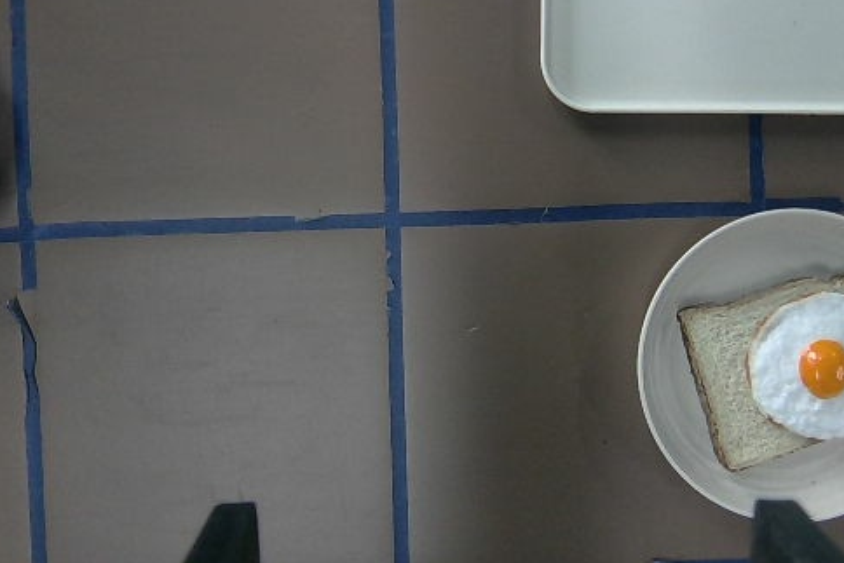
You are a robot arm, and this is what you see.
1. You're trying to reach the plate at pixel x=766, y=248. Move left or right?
For the plate at pixel x=766, y=248, it's right.
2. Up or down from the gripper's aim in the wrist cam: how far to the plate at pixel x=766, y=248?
Jog 0.007 meters up.
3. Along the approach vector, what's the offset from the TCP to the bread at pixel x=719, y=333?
0.349 meters more.
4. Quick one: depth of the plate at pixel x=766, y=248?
It's about 0.521 meters away.
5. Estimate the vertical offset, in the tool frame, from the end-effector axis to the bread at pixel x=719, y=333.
Move the gripper 0.046 meters down.
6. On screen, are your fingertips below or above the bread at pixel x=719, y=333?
The fingertips appear below the bread at pixel x=719, y=333 in the shot.
